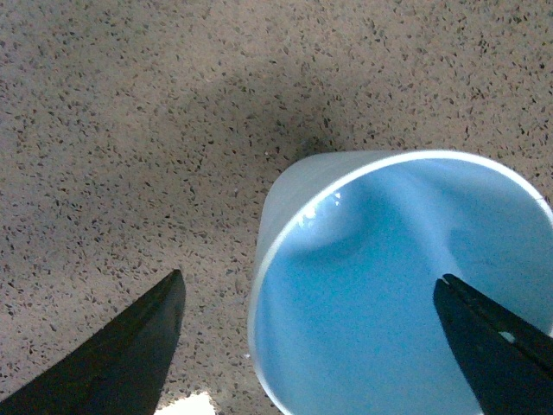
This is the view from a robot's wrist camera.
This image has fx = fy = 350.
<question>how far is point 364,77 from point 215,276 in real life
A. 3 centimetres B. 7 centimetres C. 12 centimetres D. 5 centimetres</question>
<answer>C.</answer>
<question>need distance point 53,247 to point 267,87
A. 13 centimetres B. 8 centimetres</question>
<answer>A.</answer>
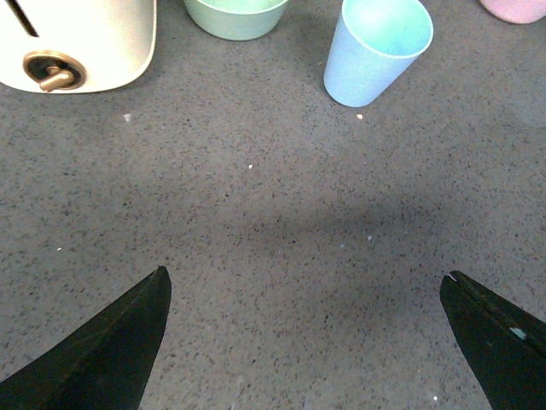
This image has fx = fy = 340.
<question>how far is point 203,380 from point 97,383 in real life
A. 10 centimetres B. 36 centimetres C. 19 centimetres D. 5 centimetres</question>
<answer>C.</answer>
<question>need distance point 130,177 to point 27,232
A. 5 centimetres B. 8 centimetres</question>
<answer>B.</answer>
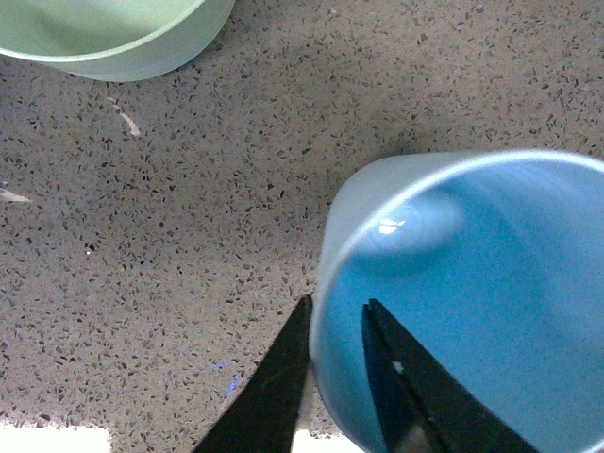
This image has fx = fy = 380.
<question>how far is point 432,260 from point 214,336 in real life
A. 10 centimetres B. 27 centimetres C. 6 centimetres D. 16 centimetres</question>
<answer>A.</answer>
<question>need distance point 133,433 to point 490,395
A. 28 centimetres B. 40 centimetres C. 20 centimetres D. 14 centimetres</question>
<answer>D.</answer>
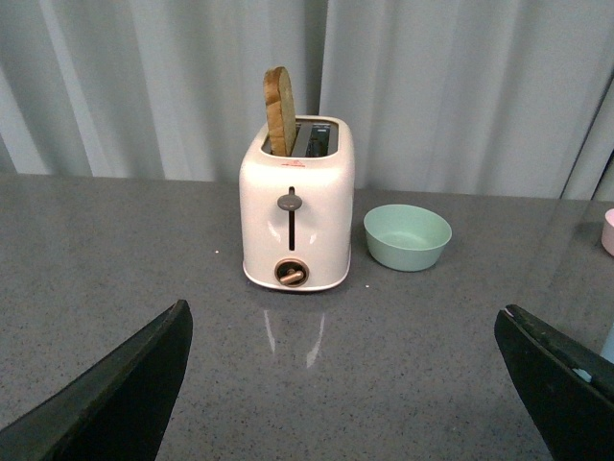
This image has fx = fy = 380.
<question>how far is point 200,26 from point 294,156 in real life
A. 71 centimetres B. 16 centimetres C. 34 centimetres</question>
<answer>C.</answer>
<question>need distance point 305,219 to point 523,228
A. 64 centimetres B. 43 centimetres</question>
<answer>B.</answer>
